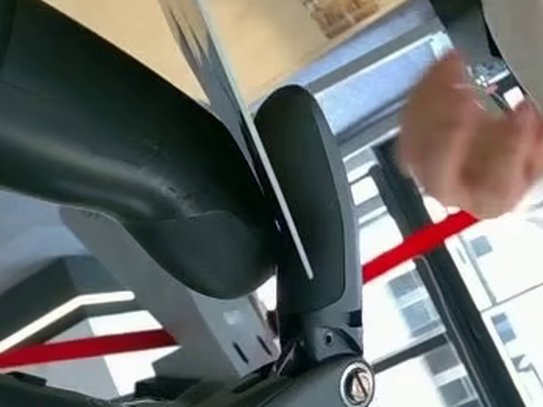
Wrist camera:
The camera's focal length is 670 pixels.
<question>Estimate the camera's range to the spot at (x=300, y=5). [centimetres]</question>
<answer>Roughly 53.2 centimetres.</answer>
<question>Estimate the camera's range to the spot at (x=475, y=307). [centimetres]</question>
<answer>Roughly 329.2 centimetres.</answer>
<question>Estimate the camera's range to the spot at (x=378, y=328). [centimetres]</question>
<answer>Roughly 351.9 centimetres.</answer>
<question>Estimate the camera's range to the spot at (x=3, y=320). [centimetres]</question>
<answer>Roughly 317.2 centimetres.</answer>
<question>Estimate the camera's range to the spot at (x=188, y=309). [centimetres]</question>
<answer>Roughly 123.6 centimetres.</answer>
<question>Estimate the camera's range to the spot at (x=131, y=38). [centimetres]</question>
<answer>Roughly 47.4 centimetres.</answer>
